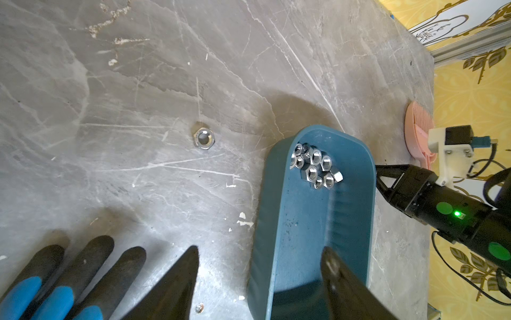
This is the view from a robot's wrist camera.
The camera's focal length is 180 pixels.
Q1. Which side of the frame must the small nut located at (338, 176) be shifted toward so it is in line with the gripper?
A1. Left.

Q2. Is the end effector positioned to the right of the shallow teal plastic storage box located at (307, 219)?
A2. No.

